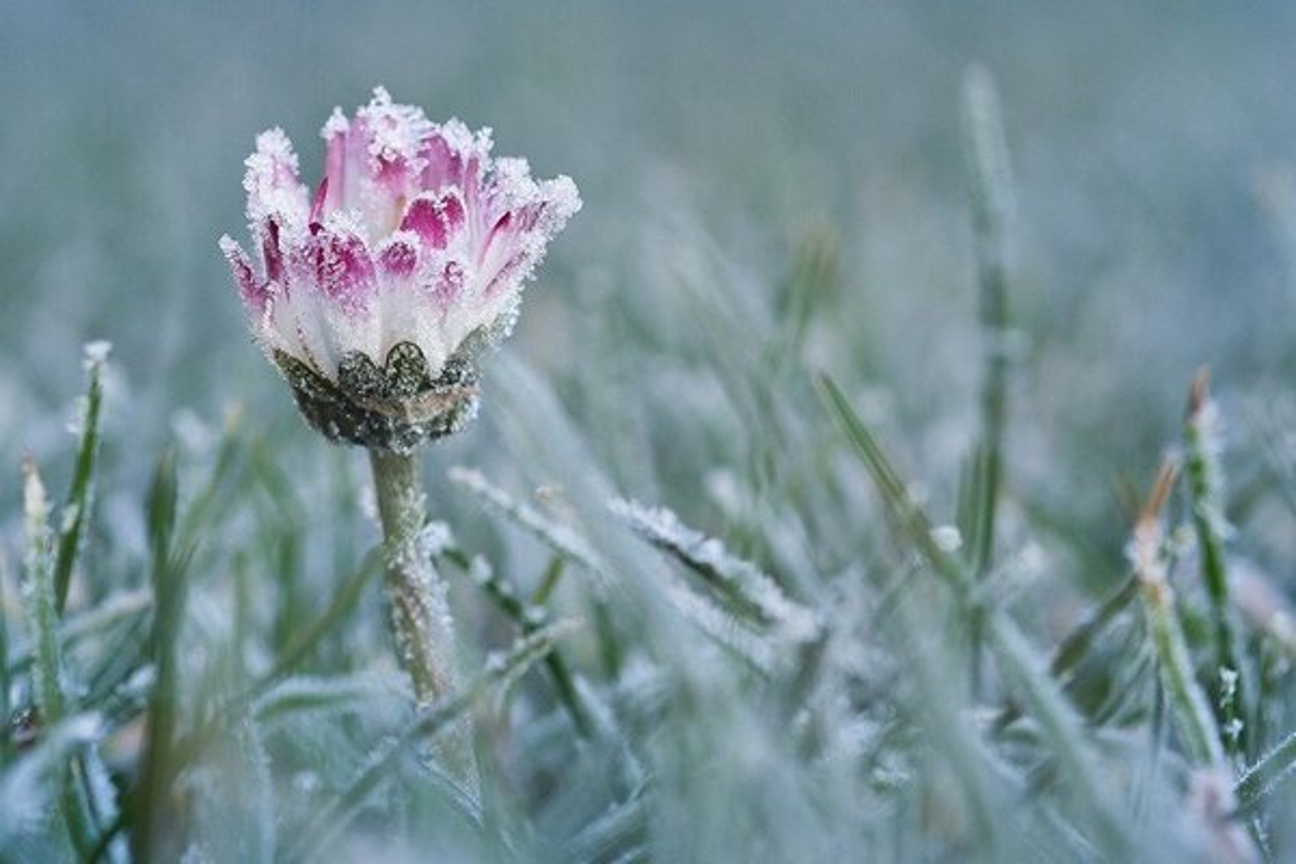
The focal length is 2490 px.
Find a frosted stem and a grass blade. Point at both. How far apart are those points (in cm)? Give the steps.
Frosted stem: at (417, 592), depth ≈ 9.6 cm
Grass blade: at (50, 649), depth ≈ 9.4 cm
Difference in the image plane ≈ 1.4 cm
Depth difference = 9.6 - 9.4 = 0.2 cm
Straight-line distance = sqrt(difference in the image plane^2 + depth difference^2) = sqrt(1.4^2 + 0.2^2) = 1.4 cm
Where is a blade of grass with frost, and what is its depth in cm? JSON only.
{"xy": [990, 288], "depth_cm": 13.7}
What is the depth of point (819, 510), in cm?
13.0
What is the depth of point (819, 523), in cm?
13.0
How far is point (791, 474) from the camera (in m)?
0.130
